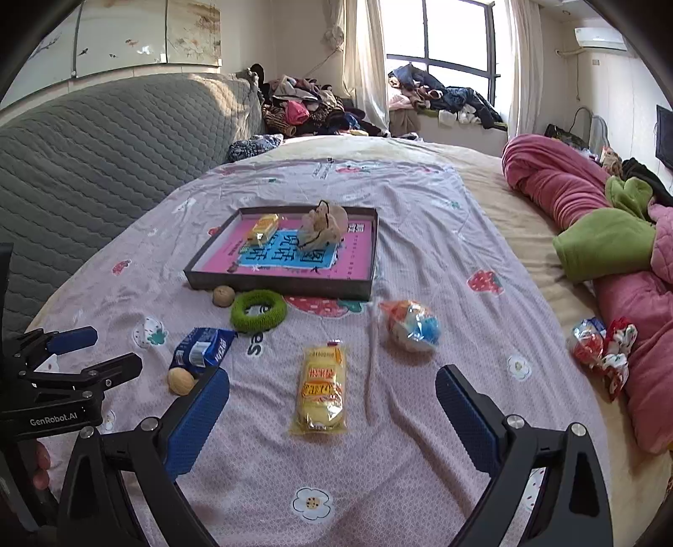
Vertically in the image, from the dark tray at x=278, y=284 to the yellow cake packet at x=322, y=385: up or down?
Down
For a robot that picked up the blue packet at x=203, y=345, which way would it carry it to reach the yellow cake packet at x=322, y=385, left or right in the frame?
Right
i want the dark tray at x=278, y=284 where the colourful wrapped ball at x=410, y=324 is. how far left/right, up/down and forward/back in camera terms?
Right 6.1 inches / down 1.7 inches / back 4.0 inches
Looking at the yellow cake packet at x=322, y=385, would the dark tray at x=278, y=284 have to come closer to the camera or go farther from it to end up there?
Closer
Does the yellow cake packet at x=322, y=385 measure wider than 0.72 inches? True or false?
True
